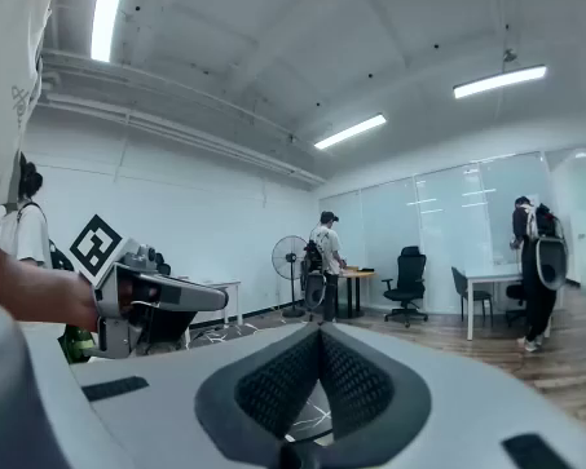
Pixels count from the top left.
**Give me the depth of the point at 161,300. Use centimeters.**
17.3 cm

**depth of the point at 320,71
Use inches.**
93.9 in

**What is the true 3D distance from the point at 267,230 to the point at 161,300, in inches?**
137.6 in

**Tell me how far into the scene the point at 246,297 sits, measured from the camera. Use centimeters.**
323.8 cm

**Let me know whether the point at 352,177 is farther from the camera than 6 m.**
no

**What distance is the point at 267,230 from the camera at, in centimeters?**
364.7 cm

